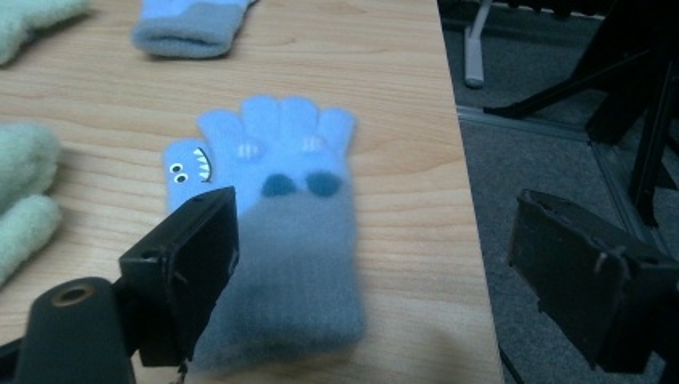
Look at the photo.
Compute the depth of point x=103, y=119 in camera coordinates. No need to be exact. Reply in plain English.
Looks like 178 mm.

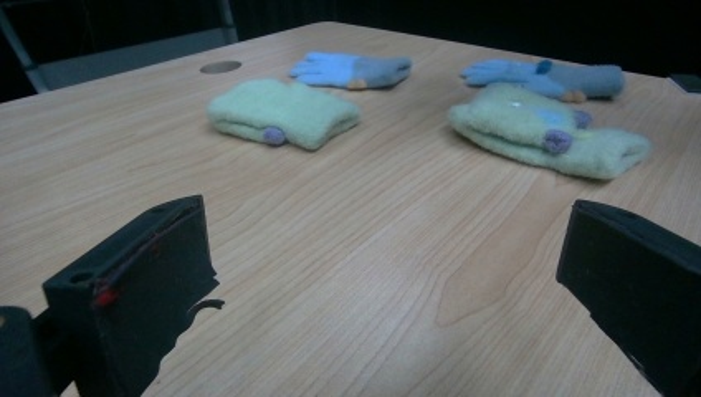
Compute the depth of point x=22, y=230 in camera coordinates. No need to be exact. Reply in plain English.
Looks like 202 mm.

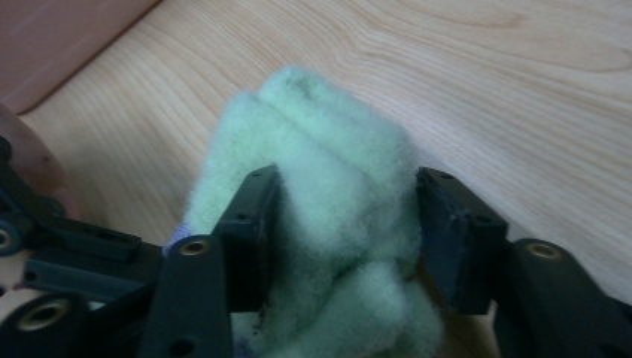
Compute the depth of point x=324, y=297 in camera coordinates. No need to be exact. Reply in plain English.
Looks like 76 mm.

